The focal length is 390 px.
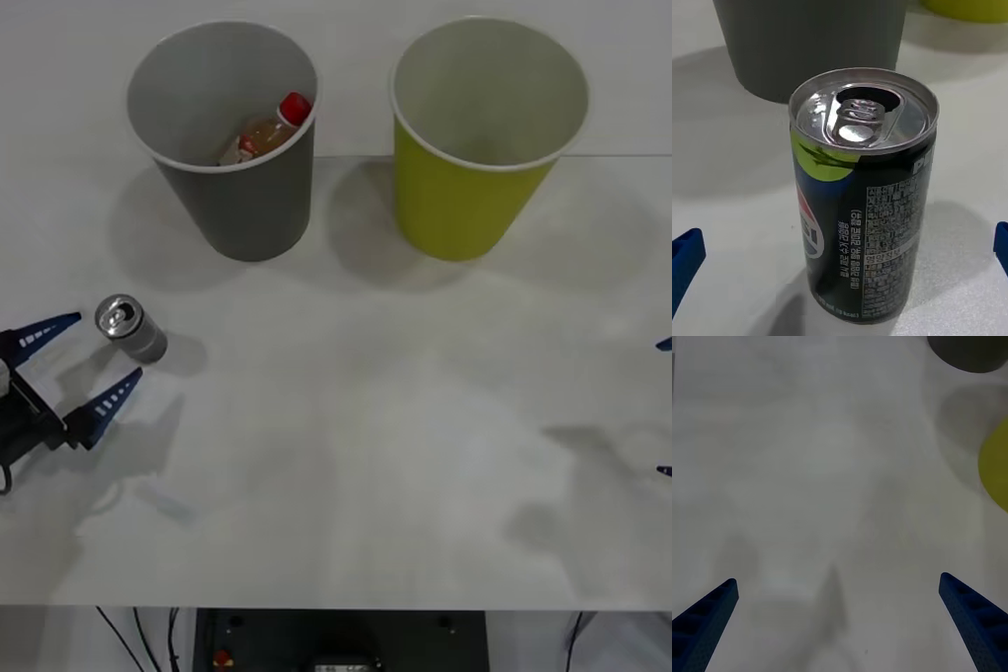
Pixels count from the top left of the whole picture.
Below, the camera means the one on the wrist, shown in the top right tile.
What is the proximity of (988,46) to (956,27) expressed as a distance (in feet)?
0.192

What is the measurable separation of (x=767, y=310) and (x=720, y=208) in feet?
0.248

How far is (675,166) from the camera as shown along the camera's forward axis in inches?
10.65

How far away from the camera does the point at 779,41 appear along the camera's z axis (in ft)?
0.933

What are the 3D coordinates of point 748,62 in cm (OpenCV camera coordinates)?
(-7.5, -8.7, 31.5)

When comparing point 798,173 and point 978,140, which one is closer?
point 798,173

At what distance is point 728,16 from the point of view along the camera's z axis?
29.2cm

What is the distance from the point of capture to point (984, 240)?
220mm

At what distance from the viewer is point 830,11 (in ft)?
0.874

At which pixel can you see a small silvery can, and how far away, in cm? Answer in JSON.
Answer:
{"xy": [864, 195], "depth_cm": 12.9}

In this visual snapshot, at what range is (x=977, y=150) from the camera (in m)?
0.276

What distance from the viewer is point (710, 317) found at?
7.55 inches

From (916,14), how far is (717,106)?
285mm

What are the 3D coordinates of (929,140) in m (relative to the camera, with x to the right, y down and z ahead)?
(0.030, -0.009, 0.127)

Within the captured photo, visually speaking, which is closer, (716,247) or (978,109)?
(716,247)

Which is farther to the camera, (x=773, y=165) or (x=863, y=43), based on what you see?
(x=863, y=43)

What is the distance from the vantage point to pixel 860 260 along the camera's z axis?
0.152 m

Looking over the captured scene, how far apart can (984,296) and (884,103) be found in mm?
116
